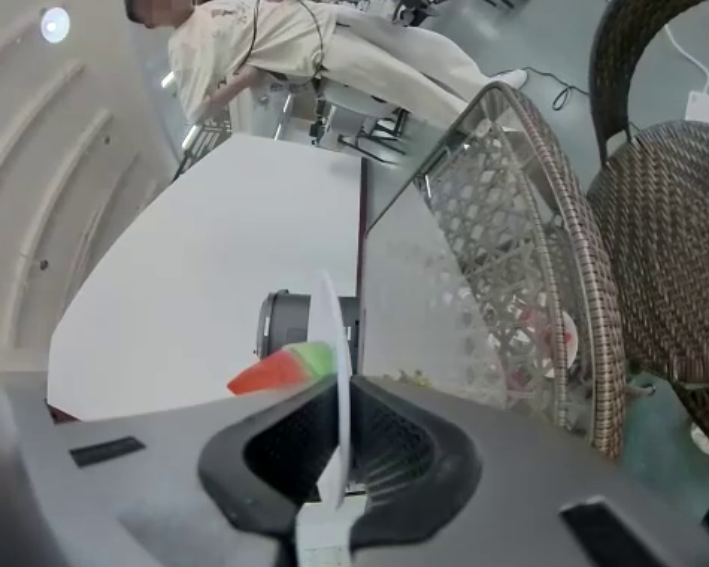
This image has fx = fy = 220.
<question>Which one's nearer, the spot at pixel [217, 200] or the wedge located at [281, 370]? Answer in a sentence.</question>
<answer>The nearer one is the wedge located at [281, 370].</answer>
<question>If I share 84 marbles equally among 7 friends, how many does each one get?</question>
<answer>Each friend gets 12 marbles.</answer>
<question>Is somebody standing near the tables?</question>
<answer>Yes, a person is standing near the tables.</answer>
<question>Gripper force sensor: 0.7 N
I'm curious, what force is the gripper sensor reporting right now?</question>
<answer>The gripper force sensor is reporting 0.7 N.</answer>
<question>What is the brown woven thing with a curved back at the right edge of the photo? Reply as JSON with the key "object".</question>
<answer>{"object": "wicker chair"}</answer>
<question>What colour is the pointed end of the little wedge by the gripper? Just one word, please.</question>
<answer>Red</answer>
